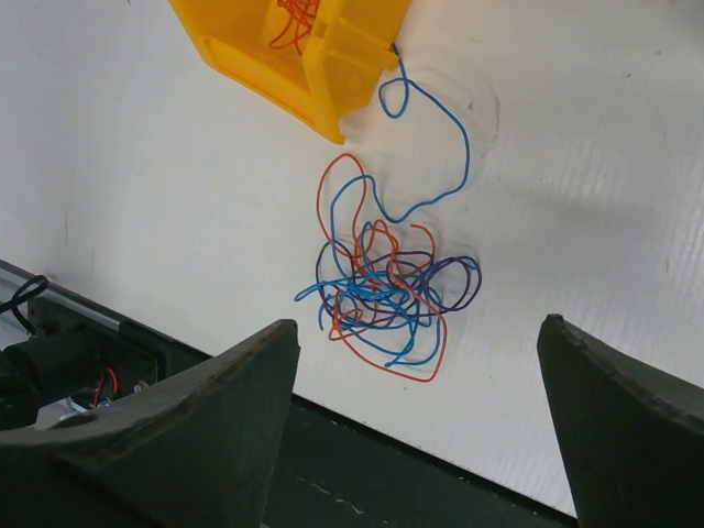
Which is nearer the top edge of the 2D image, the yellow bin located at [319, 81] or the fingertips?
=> the yellow bin located at [319, 81]
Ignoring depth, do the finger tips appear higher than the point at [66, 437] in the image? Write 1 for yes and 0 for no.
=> 1
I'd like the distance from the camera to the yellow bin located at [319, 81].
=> ~9.5 inches
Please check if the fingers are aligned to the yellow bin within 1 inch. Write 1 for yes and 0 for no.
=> 0
